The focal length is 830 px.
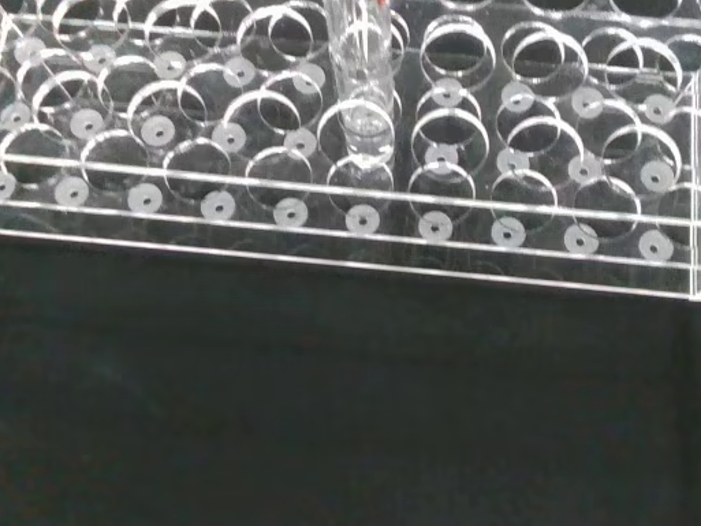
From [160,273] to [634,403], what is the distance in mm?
156

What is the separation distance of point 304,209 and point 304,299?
30 mm

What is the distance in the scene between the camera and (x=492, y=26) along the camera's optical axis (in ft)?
0.729

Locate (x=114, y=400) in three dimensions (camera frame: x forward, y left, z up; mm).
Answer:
(263, 73, -43)

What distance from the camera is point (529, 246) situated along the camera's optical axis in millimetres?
270

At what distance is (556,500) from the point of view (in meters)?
0.250

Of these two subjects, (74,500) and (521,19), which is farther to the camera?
(74,500)

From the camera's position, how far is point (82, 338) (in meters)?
0.269

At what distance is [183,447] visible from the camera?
0.847 ft

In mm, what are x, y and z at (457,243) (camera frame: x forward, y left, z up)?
(271, -35, 6)

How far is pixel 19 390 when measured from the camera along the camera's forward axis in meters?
0.265

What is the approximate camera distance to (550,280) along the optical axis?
10.54 inches

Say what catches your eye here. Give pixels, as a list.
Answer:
- clear rack [357, 176]

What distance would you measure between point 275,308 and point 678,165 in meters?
0.131

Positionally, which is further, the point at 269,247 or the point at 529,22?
the point at 269,247

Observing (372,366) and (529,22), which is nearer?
(529,22)

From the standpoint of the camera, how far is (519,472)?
252 millimetres

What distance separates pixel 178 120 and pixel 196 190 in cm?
3.2
